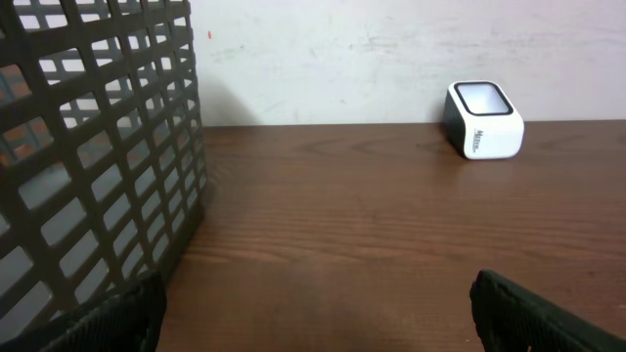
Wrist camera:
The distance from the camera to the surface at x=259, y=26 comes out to 53cm.
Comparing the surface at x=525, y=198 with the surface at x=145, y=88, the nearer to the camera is the surface at x=145, y=88.
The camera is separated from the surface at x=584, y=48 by 53cm.
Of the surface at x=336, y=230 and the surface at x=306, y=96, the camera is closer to the surface at x=336, y=230.
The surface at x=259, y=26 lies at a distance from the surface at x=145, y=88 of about 36cm.
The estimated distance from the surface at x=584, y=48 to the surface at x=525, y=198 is 34cm.
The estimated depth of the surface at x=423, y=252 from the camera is 33cm.
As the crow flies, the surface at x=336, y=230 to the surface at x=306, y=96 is 31cm.
